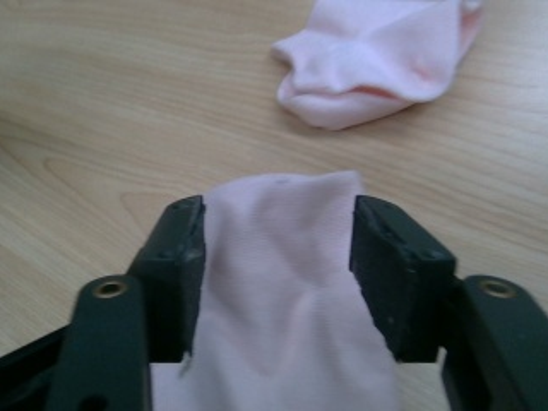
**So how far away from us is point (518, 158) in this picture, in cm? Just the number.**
15.5

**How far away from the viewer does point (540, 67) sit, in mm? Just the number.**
180

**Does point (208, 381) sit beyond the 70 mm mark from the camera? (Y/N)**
Y

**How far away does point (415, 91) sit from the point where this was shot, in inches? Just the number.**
6.2

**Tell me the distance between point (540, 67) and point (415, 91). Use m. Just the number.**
0.071

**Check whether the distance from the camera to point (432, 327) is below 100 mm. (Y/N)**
Y

